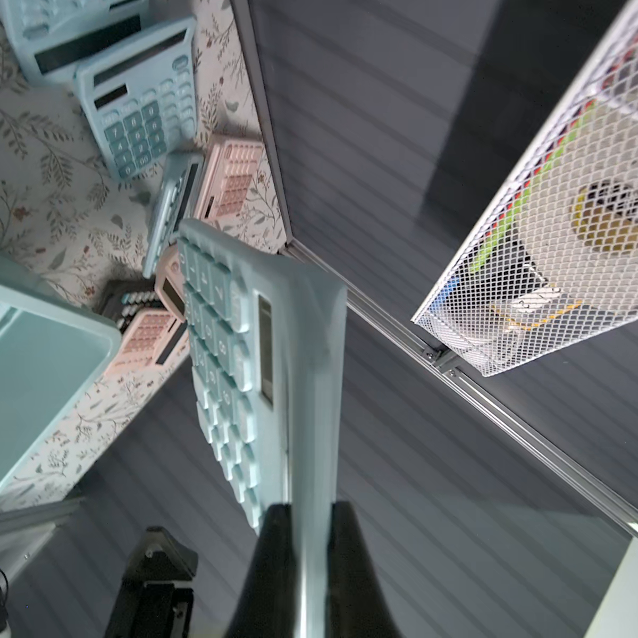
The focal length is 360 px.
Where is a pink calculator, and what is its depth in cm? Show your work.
Location: (233, 165)
Endpoints: (220, 217), (239, 139)
Apparent size = sqrt((239 - 220)^2 + (217 - 139)^2) = 80 px
Actual size ≈ 10.9 cm
Distance from the camera = focal length * actual size / apparent size = 360 * 10.9 / 80 = 49.0 cm
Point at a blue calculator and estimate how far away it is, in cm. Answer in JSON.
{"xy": [59, 32], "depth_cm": 27.1}
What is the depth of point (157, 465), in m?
0.803
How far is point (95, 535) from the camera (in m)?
0.774
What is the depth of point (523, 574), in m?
0.692
